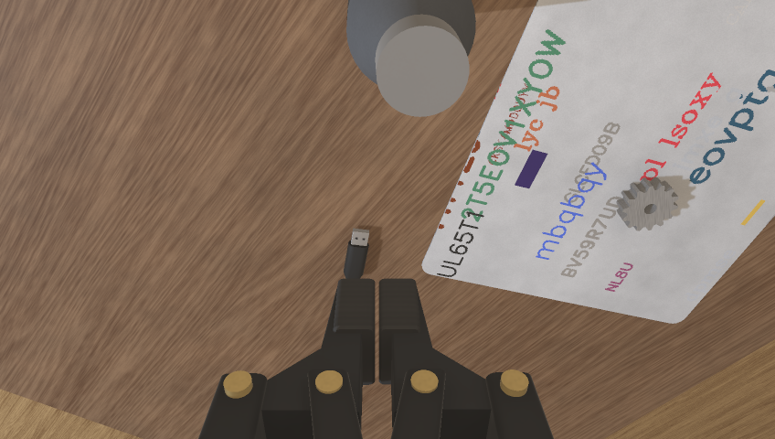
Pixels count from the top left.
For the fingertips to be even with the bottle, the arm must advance 8 cm.
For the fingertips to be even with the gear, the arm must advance 23 cm.
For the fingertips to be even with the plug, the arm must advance 23 cm.
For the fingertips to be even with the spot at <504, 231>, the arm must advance 24 cm.
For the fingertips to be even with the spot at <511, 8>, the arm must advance 23 cm.
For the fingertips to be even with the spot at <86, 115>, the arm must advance 23 cm.
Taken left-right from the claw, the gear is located 19 cm to the right.
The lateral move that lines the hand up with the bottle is 1 cm to the right.
